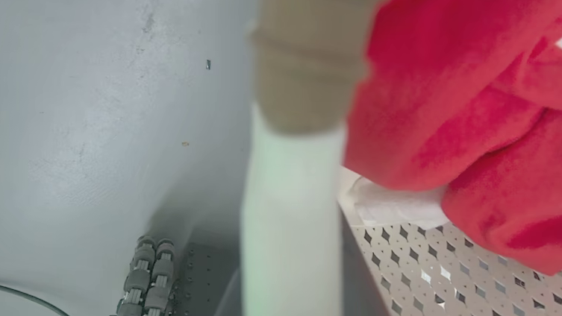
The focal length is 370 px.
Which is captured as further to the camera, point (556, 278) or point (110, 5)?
point (110, 5)

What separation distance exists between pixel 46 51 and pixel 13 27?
0.027 meters

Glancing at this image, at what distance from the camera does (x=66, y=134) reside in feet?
1.102

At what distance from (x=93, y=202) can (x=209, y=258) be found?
12.4cm

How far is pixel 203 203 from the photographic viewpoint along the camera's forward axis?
14.98 inches

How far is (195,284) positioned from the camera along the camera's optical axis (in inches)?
13.50

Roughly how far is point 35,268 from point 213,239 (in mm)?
181

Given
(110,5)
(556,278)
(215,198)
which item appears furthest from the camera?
(215,198)

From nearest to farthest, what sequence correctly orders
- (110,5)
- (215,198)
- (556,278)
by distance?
1. (556,278)
2. (110,5)
3. (215,198)

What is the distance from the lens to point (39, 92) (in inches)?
12.61

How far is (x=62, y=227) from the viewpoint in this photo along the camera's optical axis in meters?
0.370

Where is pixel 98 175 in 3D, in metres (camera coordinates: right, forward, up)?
(-0.169, 0.354, -0.017)

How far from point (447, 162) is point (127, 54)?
0.271 metres

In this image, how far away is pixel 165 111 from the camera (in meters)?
0.339

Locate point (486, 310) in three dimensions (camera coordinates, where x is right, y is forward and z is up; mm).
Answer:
(106, 177, -79)

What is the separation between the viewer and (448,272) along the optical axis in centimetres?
19.5

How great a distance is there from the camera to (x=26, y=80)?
0.315 meters

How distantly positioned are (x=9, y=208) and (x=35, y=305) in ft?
0.399

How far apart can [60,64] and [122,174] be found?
0.105 m

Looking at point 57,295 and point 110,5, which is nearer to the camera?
point 110,5

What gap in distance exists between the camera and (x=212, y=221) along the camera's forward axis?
1.284ft

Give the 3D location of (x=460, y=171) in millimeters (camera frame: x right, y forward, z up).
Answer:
(80, 158, -6)

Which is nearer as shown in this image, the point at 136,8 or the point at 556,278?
the point at 556,278
